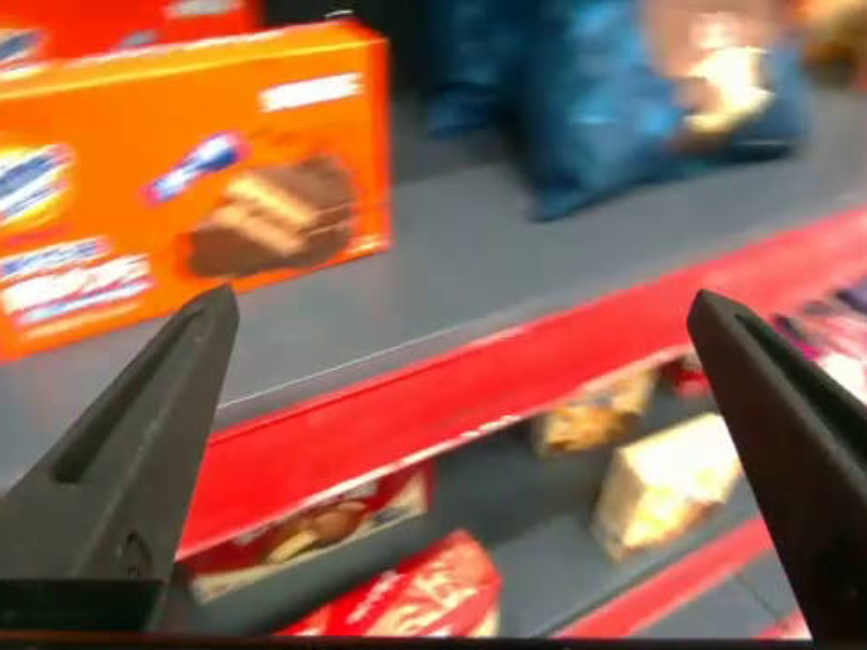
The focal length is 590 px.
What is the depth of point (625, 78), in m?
0.31
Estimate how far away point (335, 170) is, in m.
0.28
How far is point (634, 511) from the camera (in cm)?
58.5
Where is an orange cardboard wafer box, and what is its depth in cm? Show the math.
Location: (109, 181)
Opposite edges: (113, 52), (147, 316)
Size in pixels = sqrt((147 - 113)^2 + (316 - 52)^2) = 266 px
True size ≈ 10.9 cm
Depth = focal length * true size / size in pixels = 590 * 10.9 / 266 = 24.2 cm
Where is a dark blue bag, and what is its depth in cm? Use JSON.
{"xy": [602, 111], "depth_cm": 31.4}
